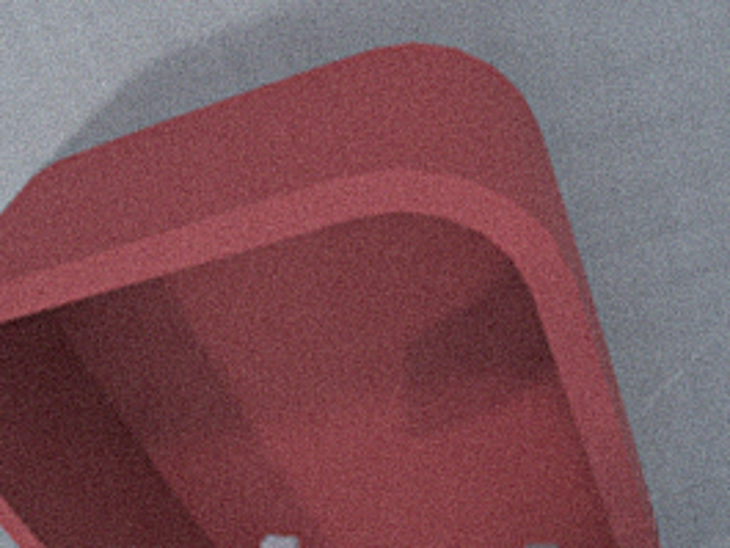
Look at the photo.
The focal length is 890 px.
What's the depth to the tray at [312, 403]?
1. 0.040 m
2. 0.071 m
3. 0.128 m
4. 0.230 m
3.
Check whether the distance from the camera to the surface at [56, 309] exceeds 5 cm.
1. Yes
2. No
1.
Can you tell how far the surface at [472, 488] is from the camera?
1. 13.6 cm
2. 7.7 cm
1.
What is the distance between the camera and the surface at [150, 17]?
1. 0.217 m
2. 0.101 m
2.
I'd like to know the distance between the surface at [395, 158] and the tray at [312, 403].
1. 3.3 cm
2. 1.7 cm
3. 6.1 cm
3.
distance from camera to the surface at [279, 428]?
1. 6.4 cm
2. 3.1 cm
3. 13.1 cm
3.
